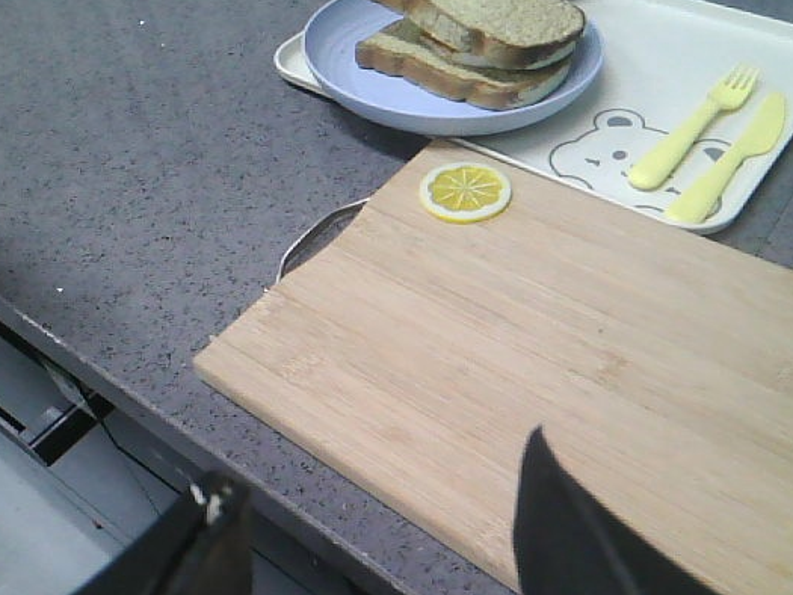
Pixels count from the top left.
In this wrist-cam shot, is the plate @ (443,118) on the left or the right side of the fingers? My answer: right.
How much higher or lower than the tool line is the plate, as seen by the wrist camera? 2.1 centimetres up relative to the gripper axis.
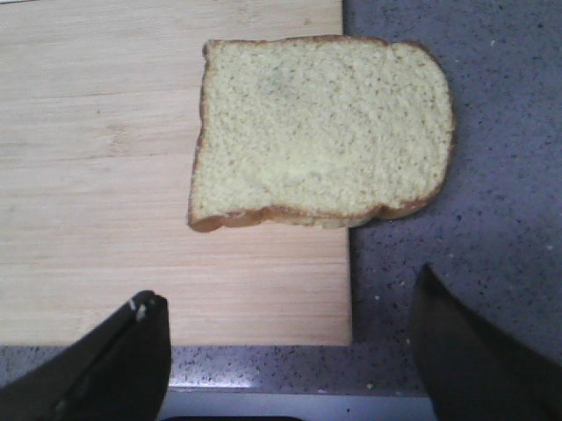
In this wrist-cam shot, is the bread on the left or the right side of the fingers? My answer: right.
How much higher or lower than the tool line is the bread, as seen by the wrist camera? 2.3 centimetres up relative to the gripper axis.
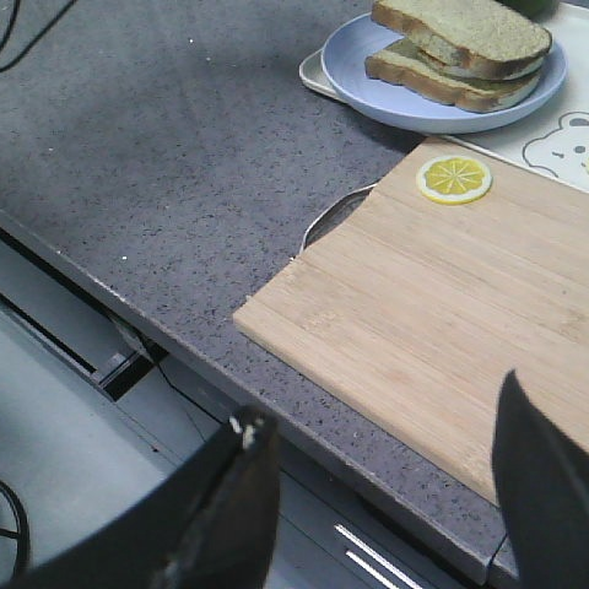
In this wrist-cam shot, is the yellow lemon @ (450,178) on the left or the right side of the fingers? My answer: right.
